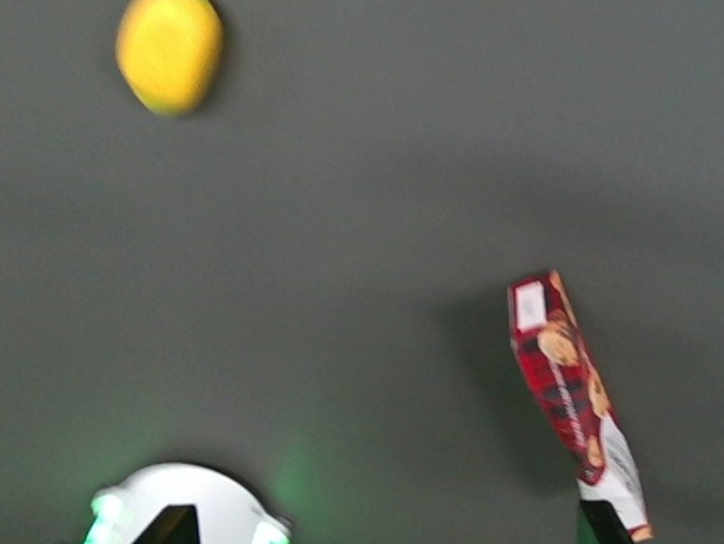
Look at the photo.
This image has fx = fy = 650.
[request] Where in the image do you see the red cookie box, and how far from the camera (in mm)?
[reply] 574,399, 430 millimetres
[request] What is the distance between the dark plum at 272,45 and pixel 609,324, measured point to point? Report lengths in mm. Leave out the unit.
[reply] no dark plum visible
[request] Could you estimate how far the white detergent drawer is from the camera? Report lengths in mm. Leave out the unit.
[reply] not in frame
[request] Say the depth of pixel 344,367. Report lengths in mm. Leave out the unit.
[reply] 544
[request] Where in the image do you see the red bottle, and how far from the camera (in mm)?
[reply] not in view
